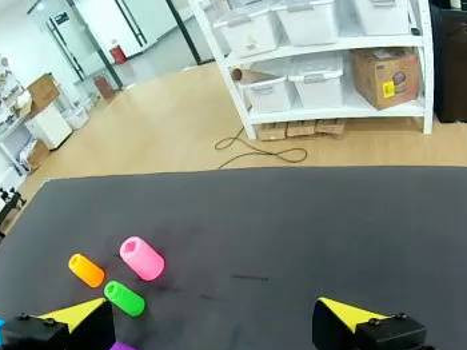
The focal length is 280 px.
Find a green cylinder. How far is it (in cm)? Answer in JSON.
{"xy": [126, 299], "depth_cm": 31.6}
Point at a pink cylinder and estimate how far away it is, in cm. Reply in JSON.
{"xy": [135, 250], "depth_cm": 33.8}
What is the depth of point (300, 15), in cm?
101.0
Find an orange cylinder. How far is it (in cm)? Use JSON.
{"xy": [82, 266], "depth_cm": 37.1}
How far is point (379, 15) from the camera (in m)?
0.886
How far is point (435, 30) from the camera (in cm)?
86.2
